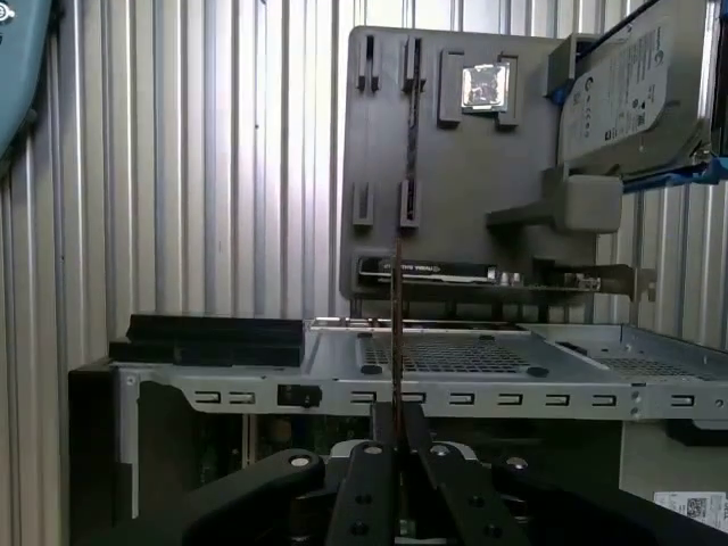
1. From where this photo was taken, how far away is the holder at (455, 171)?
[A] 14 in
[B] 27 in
[A]
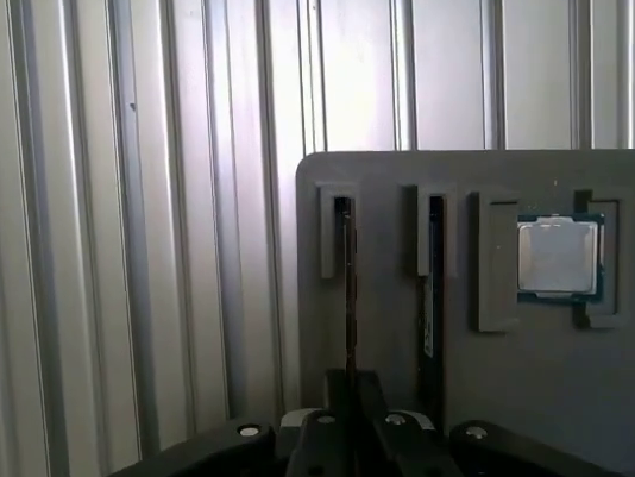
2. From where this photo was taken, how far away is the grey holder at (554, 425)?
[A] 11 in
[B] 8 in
[B]
